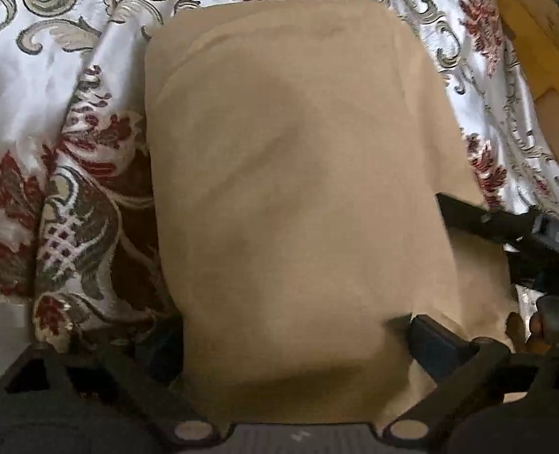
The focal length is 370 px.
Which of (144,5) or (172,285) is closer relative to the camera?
(172,285)

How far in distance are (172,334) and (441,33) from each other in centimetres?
47.8

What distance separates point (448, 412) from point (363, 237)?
0.085m

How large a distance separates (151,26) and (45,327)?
18.3cm

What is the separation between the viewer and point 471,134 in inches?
15.50

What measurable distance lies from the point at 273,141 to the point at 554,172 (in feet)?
1.628

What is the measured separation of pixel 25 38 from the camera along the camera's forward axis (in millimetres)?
151

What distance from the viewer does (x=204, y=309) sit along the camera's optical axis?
12.8 centimetres

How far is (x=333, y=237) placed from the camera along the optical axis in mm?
135

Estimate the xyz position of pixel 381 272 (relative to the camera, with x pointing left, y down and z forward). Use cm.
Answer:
(-4.0, 1.8, 13.9)

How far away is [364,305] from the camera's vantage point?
0.132 metres

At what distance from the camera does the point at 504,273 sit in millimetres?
218

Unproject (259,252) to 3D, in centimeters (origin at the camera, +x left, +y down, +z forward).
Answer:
(0.7, 0.9, 12.9)

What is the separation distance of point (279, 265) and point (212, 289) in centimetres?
2.6

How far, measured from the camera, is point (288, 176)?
138mm

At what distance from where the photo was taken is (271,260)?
0.418 feet

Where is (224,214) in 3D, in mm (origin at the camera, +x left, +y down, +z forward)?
(20, -5, 135)

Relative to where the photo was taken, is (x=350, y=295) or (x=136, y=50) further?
(x=136, y=50)

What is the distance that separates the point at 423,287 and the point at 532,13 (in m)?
0.698

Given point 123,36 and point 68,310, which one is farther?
point 123,36

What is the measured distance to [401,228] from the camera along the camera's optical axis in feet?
0.492
